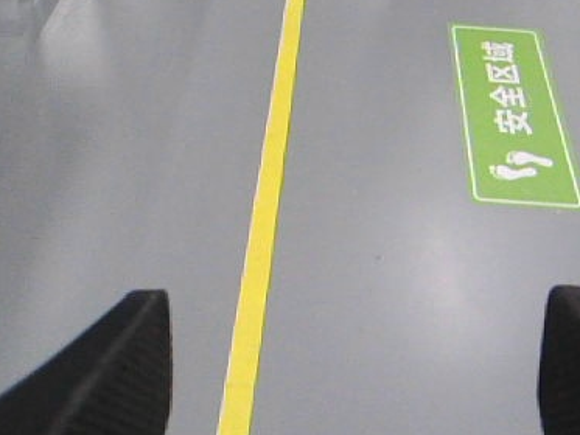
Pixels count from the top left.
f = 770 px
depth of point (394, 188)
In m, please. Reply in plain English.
The distance between the lens and point (394, 188) is 1.77 meters.
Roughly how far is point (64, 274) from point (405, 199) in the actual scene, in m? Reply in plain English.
Point (64, 274) and point (405, 199) are 0.74 meters apart.
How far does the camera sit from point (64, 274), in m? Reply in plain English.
The range from the camera to point (64, 274) is 1.59 meters.
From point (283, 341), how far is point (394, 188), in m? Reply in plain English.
The vector from point (283, 341) to point (394, 188) has a length of 0.48 meters.
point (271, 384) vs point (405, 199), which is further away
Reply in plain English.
Of point (271, 384) and point (405, 199), the camera is farther from point (405, 199).
